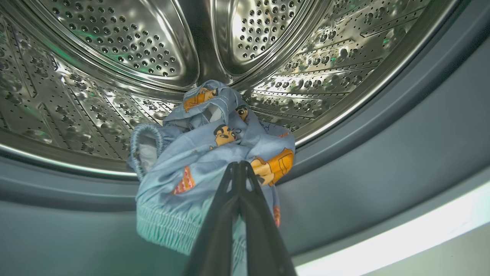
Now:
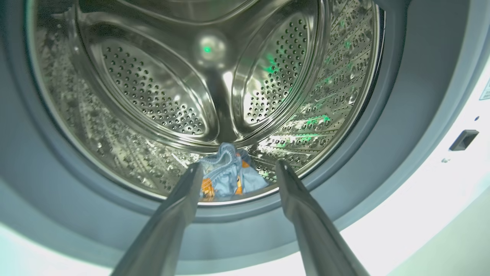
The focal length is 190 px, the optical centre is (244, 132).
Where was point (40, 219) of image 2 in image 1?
out of view
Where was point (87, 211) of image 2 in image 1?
out of view
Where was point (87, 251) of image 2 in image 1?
out of view
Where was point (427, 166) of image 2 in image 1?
out of view
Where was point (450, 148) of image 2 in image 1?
out of view
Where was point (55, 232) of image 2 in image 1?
out of view
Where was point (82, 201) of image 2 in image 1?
out of view
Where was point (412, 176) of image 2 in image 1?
out of view
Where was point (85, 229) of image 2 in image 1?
out of view
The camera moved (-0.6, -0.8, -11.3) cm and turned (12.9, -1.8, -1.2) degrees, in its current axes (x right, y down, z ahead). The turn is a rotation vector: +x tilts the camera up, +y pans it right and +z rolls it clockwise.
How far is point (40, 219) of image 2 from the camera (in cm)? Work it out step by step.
Match in image 1: out of view, so can't triangulate
Estimated depth ≈ 11.4 cm
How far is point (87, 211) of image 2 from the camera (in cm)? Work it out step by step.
Match in image 1: out of view, so can't triangulate
Estimated depth ≈ 15.0 cm
